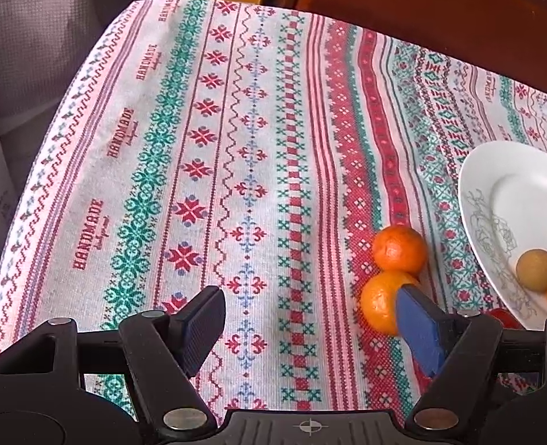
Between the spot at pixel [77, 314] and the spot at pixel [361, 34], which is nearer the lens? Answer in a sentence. Of the spot at pixel [361, 34] and the spot at pixel [77, 314], the lower depth value goes to the spot at pixel [77, 314].
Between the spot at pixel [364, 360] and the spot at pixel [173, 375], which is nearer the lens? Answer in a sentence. Of the spot at pixel [173, 375] and the spot at pixel [364, 360], the lower depth value goes to the spot at pixel [173, 375].
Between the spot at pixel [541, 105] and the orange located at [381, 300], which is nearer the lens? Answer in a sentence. Of the orange located at [381, 300] and the spot at pixel [541, 105], the lower depth value goes to the orange located at [381, 300].
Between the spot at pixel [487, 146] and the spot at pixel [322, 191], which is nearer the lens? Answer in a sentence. Of the spot at pixel [322, 191] and the spot at pixel [487, 146], the lower depth value goes to the spot at pixel [322, 191].
